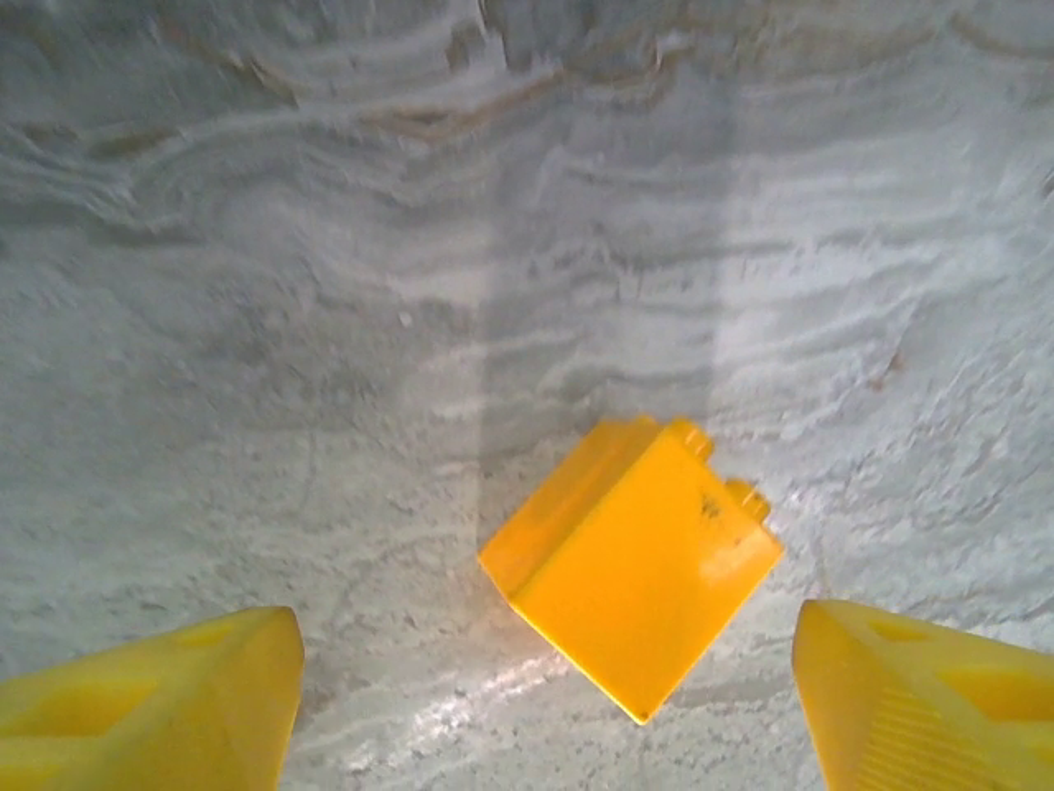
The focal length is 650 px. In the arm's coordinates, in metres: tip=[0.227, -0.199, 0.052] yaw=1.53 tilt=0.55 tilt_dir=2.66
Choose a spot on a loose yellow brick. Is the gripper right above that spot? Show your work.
Loose yellow brick: pixel (634, 561)
Going straight down, the gripper lands at: (532, 625)
Offset right in the picture ≈ 0.017 m
Offset up in the picture ≈ 0.010 m
Picture right, in the arm's axes = (cos(yaw), sin(yaw)) = (cos(1.53), sin(1.53)) = (0.041, 0.999)
Picture up, in the arm's axes = (-sin(yaw), cos(yaw)) = (-0.999, 0.041)
Move = offset right × picture right + offset up × picture up = 0.017 × (0.041, 0.999) + 0.010 × (-0.999, 0.041) = (-0.009, 0.017) m
Goal = tip + move = (0.227, -0.199) + (-0.009, 0.017) = (0.218, -0.182) m
Length of the move = √((-0.009)² + 0.017²) = 0.019 m
Lined up (within 0.02 m)? 0.019 < 0.02, so yes
